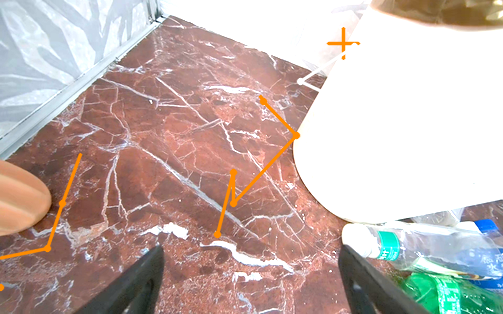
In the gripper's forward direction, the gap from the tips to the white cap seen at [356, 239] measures 10.3 centimetres.
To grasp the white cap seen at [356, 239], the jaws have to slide right.
